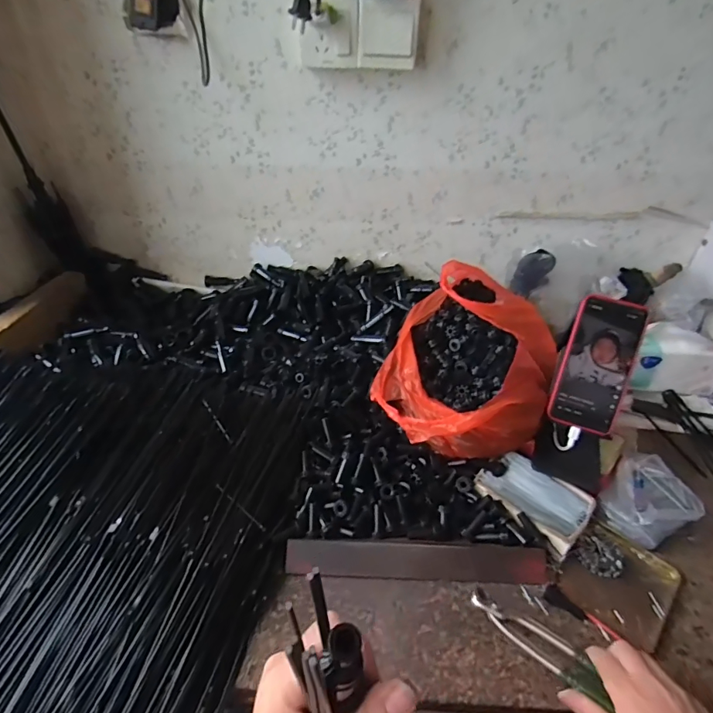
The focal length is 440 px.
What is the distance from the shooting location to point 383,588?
1.612 ft

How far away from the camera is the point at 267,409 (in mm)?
608

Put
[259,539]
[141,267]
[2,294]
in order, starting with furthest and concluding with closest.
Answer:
[141,267], [2,294], [259,539]

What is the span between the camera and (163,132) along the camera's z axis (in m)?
0.760

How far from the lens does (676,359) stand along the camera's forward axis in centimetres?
69.2

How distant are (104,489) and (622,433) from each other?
687mm

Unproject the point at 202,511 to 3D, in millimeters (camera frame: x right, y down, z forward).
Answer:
(-171, 171, 495)

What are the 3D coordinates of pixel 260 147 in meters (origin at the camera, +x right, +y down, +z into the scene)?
(-0.167, -0.367, 0.763)

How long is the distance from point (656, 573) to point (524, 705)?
0.226m

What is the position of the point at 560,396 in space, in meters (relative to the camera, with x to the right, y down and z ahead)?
(0.256, 0.049, 0.561)

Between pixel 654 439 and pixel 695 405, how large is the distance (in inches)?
3.72

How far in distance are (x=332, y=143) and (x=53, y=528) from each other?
2.224ft

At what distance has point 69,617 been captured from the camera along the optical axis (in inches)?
16.22

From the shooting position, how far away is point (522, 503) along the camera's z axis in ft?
1.814

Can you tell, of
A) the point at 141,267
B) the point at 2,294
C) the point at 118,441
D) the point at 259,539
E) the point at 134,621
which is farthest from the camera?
the point at 141,267

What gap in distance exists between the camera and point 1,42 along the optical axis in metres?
0.683

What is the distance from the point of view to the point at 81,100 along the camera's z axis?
0.739 m

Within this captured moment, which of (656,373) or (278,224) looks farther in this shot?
(278,224)

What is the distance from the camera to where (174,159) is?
0.782 meters

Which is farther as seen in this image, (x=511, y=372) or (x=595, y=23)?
(x=595, y=23)

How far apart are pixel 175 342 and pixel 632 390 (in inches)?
29.99

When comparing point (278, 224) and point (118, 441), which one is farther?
point (278, 224)

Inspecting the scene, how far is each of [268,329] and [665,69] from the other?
2.466ft
